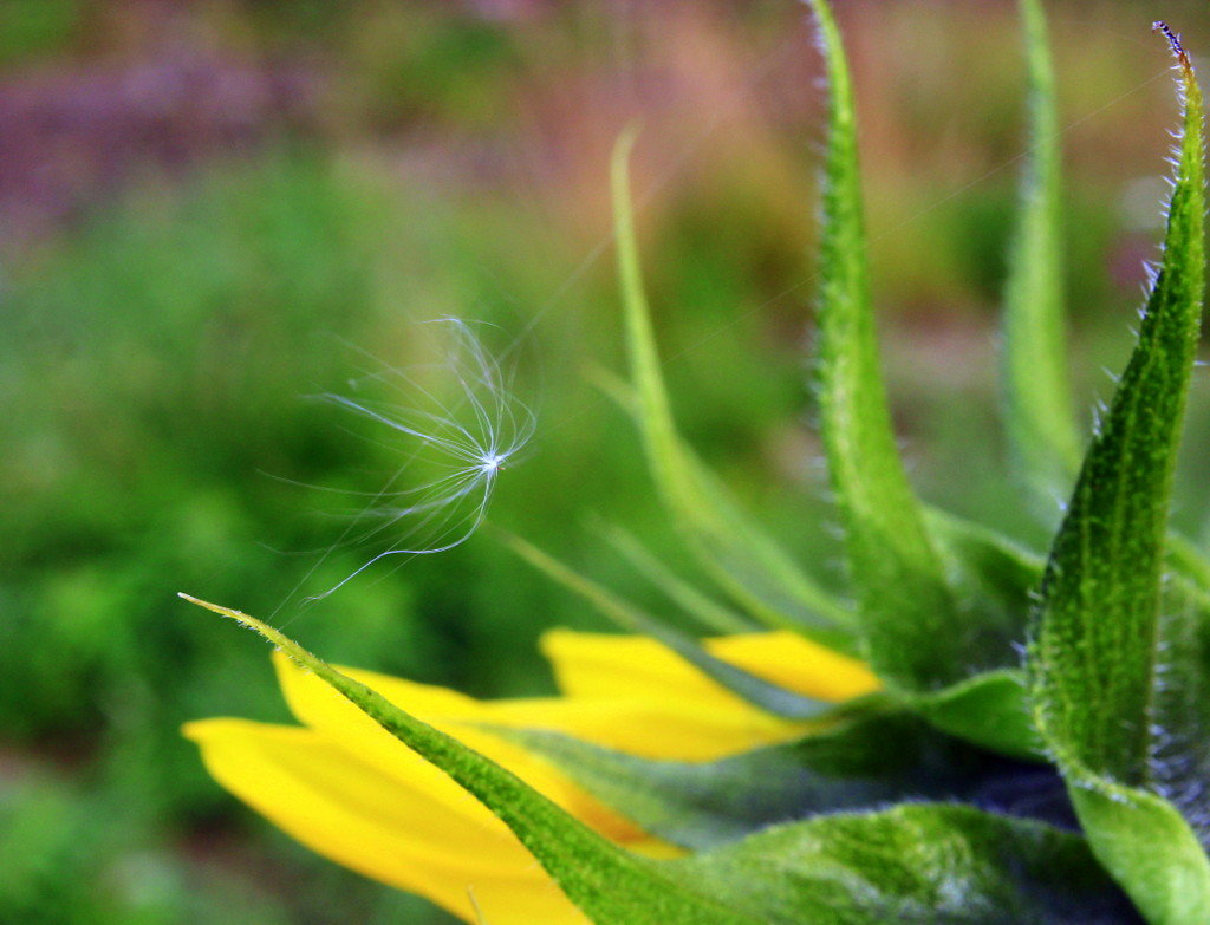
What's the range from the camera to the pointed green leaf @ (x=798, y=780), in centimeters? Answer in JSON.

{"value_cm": 11.4}

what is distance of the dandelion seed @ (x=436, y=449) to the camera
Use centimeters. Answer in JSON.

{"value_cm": 11.1}

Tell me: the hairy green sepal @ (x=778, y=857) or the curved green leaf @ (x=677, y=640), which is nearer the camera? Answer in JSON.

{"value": "hairy green sepal"}

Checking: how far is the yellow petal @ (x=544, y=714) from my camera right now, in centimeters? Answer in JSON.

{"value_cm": 12.5}

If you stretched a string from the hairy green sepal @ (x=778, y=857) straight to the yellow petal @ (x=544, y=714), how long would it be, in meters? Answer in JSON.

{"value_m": 0.029}

